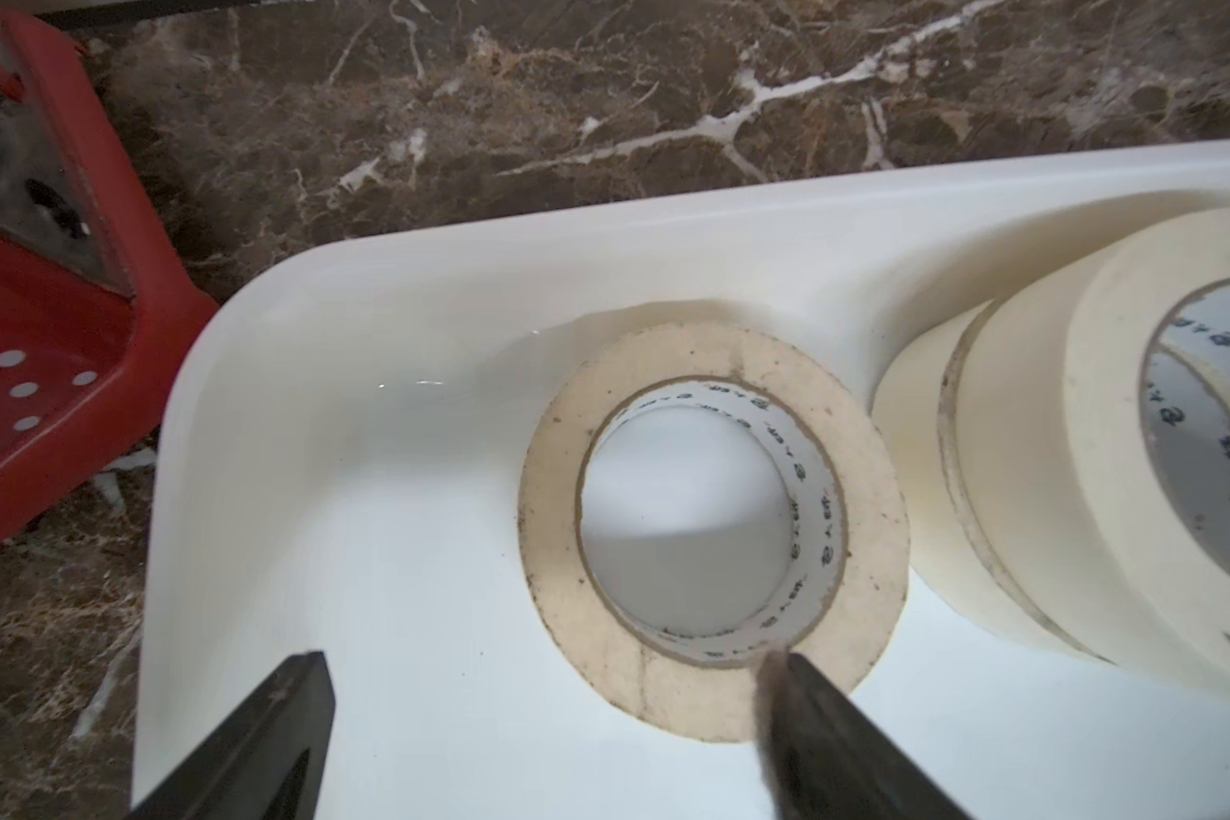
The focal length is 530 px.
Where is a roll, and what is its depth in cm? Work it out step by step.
Position in the image: (672, 677)
Edge pixels: (538, 608), (883, 443)
Apparent span = √((883 - 538)² + (608 - 443)²) = 382 px
True span ≈ 11.4 cm
Depth = focal length · true span / apparent span = 530 · 11.4 / 382 = 15.8 cm
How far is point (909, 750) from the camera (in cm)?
17.9
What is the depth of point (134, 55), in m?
0.251
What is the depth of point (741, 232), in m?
0.154
